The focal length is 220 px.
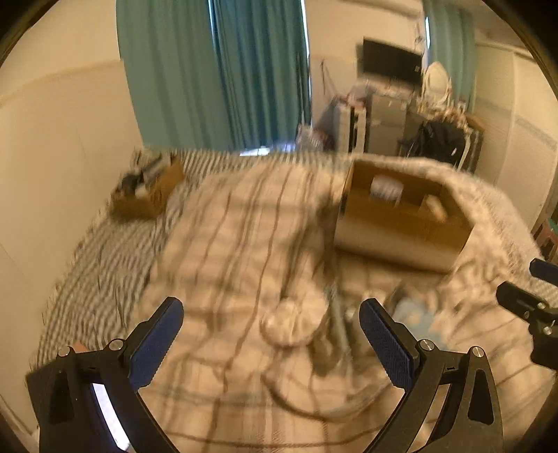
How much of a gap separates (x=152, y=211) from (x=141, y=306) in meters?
0.309

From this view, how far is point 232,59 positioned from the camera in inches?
64.72

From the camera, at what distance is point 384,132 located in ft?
5.570

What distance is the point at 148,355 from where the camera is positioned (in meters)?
0.064

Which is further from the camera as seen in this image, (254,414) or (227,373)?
(227,373)

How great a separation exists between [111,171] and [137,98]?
41.0cm

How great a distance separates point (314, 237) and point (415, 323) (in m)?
0.206

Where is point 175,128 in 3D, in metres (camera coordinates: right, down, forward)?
(-0.573, -0.665, 1.081)

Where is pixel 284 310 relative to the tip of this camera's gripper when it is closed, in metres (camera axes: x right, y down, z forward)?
(0.017, 0.053, 0.120)

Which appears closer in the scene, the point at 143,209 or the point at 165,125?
the point at 143,209

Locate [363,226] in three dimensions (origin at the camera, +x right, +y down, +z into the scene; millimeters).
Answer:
(133, -17, 285)

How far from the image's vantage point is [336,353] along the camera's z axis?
0.744 ft

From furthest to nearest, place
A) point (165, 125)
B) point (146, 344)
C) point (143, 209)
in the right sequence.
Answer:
point (165, 125), point (143, 209), point (146, 344)

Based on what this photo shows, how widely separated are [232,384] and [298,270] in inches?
7.32

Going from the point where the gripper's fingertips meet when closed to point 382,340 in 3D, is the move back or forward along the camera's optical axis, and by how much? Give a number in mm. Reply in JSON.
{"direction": "back", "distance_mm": 55}

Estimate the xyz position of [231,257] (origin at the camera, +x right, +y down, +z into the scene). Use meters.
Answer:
(-0.058, 0.029, 0.312)

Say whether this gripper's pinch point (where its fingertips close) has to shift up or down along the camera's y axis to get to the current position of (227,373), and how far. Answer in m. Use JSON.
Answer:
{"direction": "down", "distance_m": 0.101}

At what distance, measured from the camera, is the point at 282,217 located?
372 mm

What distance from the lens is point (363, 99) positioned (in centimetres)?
166.5

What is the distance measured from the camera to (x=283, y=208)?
1.260 ft

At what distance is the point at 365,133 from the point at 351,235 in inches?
74.52

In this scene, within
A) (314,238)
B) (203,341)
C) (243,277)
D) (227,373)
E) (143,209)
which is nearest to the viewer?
(227,373)

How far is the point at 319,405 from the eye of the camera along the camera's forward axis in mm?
147

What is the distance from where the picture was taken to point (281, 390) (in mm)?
159

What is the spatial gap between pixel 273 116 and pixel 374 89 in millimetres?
1139

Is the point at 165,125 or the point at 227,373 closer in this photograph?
the point at 227,373

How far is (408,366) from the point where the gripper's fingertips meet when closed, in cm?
9.2
